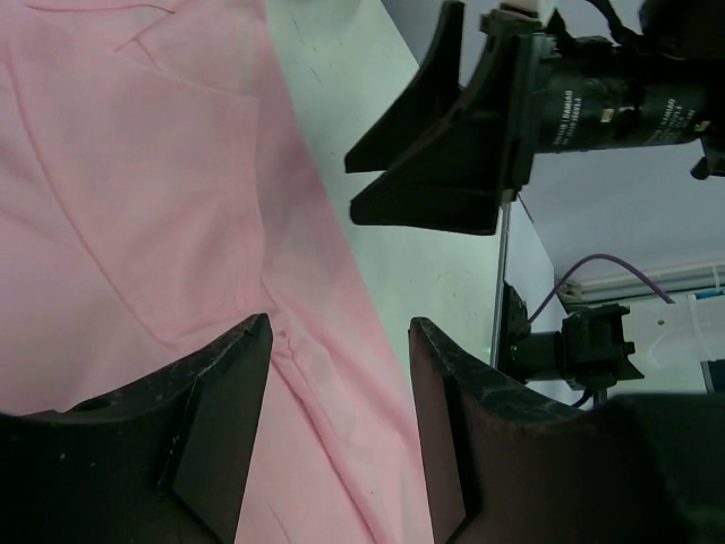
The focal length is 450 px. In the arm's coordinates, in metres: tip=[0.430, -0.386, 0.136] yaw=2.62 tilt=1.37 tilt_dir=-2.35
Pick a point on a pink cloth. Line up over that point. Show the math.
Pink cloth: at (167, 214)
Going straight down, the gripper lands at: (165, 361)
Error right in the picture ≈ -0.014 m
Error up in the picture ≈ 0.074 m
Picture right, in the arm's axes = (cos(yaw), sin(yaw)) = (cos(2.62), sin(2.62)) = (-0.867, 0.498)
Picture up, in the arm's axes = (-sin(yaw), cos(yaw)) = (-0.498, -0.867)
Move = error right × picture right + error up × picture up = -0.014 × (-0.867, 0.498) + 0.074 × (-0.498, -0.867) = (-0.025, -0.071) m
Goal = tip + move = (0.430, -0.386) + (-0.025, -0.071) = (0.405, -0.457) m
Length of the move = √((-0.025)² + (-0.071)²) = 0.075 m
Lined up before the move (within 0.02 m)? 0.075 ≥ 0.02, so no
